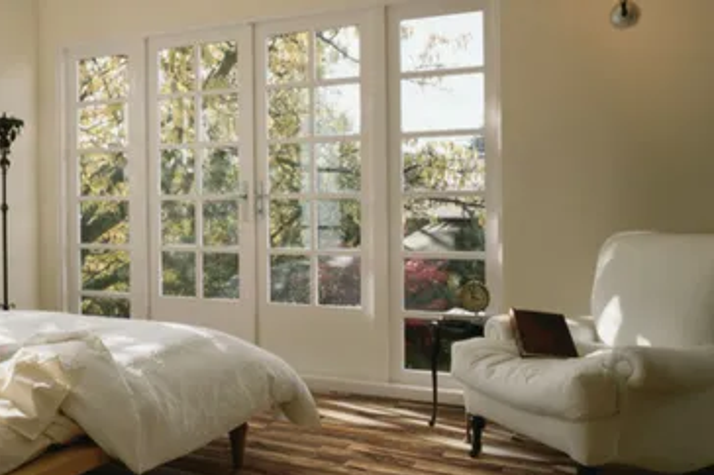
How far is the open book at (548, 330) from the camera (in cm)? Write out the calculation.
Endpoints: (513, 333), (571, 333)
Real span ~ 23.6 cm
Span in pixels = 571 - 513 = 58 px
Focal length ~ 780 px
Depth = focal length * real span / span in pixels = 780 * 23.6 / 58 = 317.4 cm
